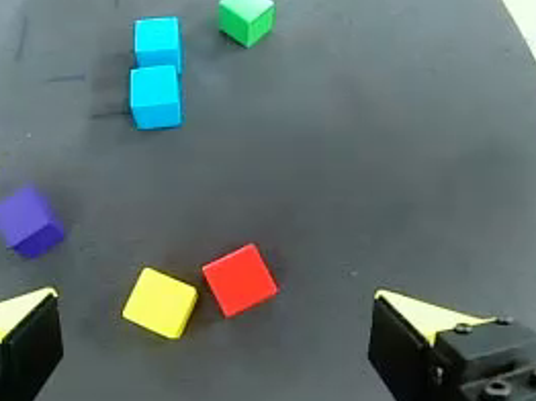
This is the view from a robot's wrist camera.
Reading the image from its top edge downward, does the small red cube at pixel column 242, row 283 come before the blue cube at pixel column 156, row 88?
No

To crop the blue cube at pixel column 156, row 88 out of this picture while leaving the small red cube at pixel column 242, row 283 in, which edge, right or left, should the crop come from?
Left

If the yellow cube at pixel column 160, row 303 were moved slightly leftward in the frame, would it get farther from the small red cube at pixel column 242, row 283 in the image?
Yes

